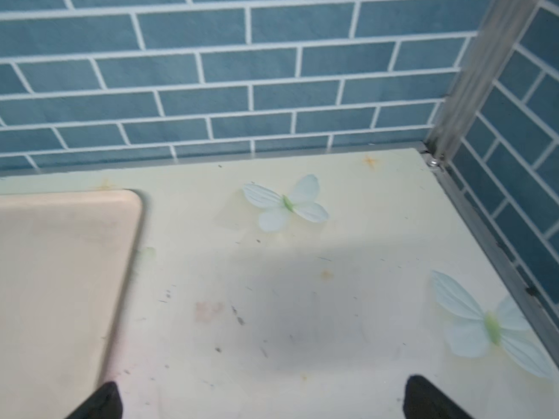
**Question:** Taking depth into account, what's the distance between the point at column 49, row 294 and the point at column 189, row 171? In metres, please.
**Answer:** Approximately 0.217 metres.

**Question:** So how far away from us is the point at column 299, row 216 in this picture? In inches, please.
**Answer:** Approximately 14.4 inches.

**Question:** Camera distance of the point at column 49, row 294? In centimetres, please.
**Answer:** Approximately 27.7 centimetres.

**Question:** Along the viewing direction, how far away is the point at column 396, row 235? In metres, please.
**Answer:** Approximately 0.355 metres.

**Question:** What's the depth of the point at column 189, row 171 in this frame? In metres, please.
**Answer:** Approximately 0.410 metres.

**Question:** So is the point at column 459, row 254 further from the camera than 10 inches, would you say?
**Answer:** Yep.

